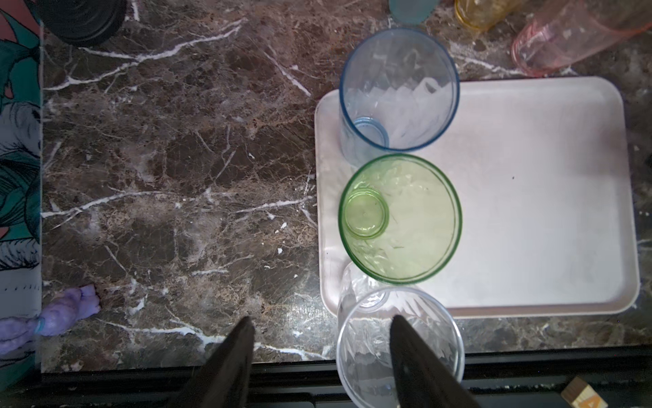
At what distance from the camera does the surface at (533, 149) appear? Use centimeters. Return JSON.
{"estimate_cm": 29.1}

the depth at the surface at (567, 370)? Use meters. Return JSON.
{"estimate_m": 0.280}

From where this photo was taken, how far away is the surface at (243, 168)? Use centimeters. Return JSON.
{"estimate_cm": 30.1}

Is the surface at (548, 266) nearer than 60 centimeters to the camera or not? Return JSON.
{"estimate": true}

